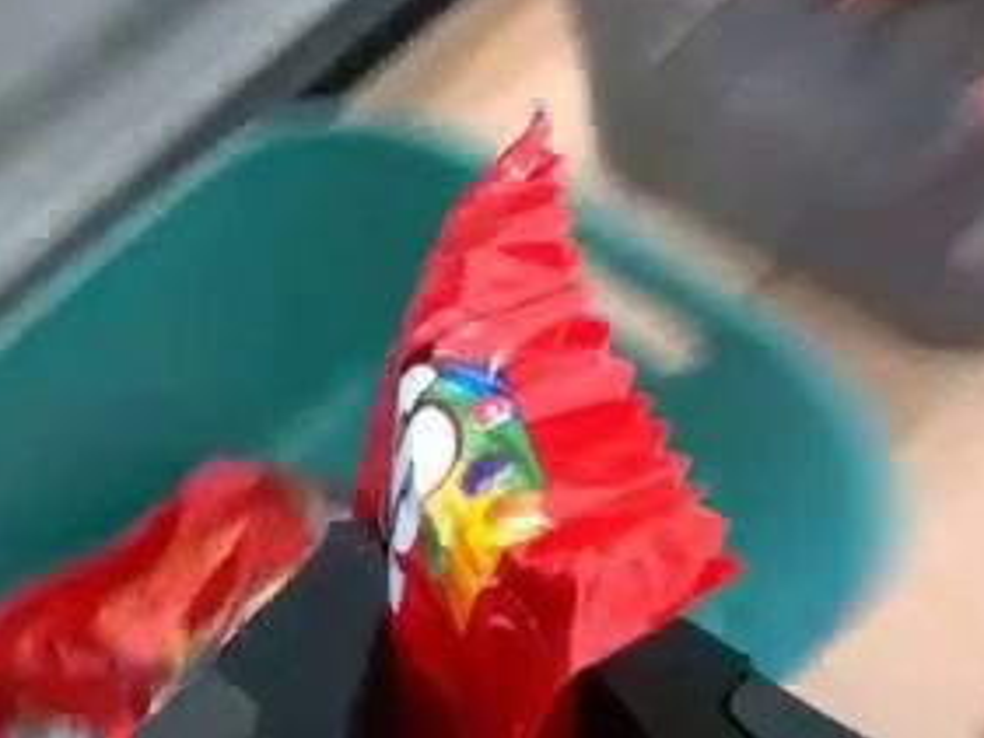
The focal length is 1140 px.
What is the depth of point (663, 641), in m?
0.079
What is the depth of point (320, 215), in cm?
24.3
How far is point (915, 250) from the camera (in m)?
0.246
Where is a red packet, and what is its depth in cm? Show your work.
Position in the image: (551, 533)
Opposite edges: (389, 561), (718, 546)
Size in pixels = sqrt((718 - 389)^2 + (561 - 546)^2) = 329 px
Actual size: about 2.3 cm
Depth = focal length * actual size / size in pixels = 1140 * 2.3 / 329 = 8.0 cm
